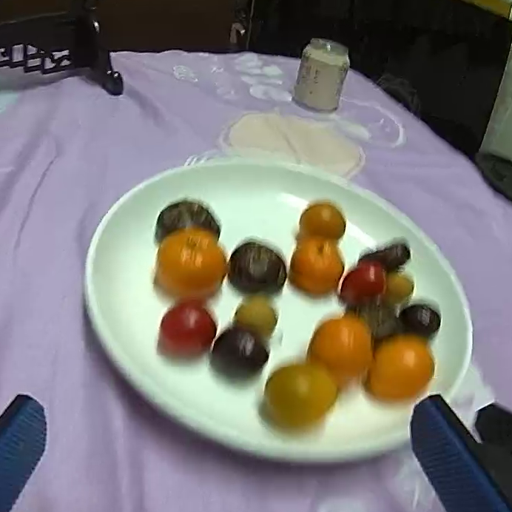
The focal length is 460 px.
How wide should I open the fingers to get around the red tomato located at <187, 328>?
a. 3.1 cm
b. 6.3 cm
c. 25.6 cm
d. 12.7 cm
a
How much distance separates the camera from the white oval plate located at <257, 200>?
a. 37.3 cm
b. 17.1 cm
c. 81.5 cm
a
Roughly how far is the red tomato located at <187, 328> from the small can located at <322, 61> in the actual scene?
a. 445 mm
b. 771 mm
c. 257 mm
a
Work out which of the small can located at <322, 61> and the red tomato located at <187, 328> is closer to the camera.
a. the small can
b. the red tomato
b
